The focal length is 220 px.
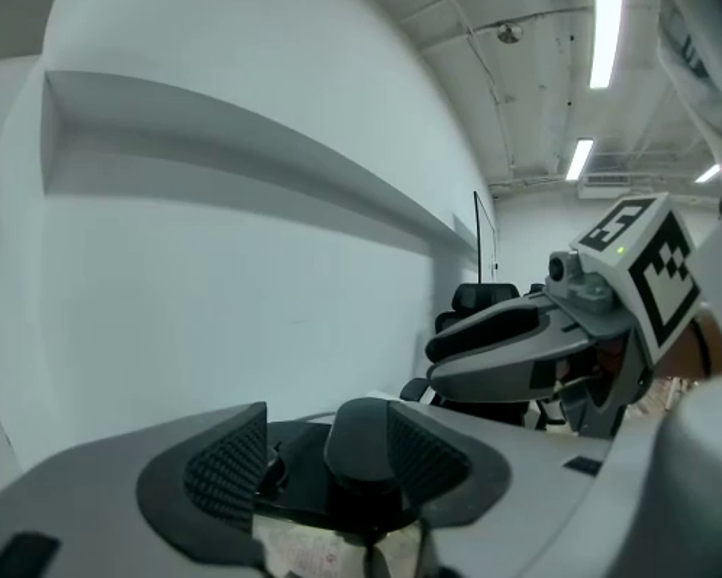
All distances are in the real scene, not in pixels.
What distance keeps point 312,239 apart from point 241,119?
0.373 metres

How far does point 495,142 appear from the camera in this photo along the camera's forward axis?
2672 mm

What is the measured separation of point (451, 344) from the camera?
18.1cm

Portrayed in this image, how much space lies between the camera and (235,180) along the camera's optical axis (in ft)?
1.448

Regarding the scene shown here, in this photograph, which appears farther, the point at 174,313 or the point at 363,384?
the point at 363,384

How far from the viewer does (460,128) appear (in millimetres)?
2111

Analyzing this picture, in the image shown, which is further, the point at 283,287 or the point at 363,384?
the point at 363,384

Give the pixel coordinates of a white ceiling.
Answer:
[502, 58]

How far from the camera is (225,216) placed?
428 mm

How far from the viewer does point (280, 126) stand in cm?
37.3

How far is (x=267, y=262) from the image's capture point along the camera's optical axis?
0.521 m

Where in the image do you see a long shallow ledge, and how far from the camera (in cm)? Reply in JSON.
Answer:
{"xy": [244, 147], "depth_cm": 42.0}

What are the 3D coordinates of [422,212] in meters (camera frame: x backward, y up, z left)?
(-0.990, 0.355, -0.289)

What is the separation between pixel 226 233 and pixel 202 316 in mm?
195

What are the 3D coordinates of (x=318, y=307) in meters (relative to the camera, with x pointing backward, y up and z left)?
(-0.659, -0.058, 0.130)

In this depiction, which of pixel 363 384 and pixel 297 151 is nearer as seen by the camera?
pixel 297 151

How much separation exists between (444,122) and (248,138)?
5.746 feet

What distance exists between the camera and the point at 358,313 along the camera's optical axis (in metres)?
0.822

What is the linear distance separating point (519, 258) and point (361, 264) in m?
4.801
